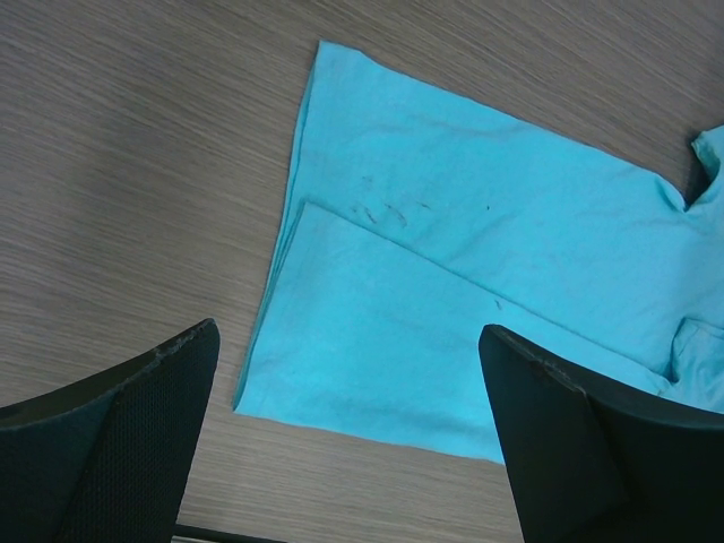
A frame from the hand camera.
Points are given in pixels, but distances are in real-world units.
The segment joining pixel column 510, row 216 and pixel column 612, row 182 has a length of 4.5 in.
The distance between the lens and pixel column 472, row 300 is 14.6 in.
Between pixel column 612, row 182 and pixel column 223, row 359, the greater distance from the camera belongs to pixel column 612, row 182.
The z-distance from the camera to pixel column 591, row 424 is 3.1 in.
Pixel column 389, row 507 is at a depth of 14.2 in.
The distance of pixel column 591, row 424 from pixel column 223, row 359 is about 10.9 in.
